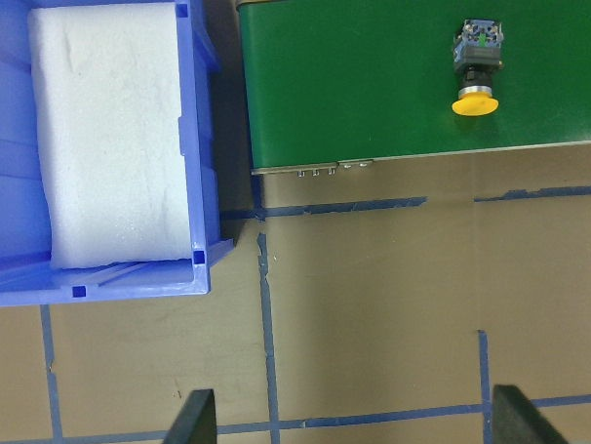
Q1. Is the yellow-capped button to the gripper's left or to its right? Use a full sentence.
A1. To center on the yellow-capped button, the arm must translate right.

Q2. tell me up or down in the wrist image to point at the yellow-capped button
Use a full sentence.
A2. In the gripper's camera frame, the direction toward the yellow-capped button is up.

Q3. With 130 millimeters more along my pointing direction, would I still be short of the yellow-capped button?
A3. Yes

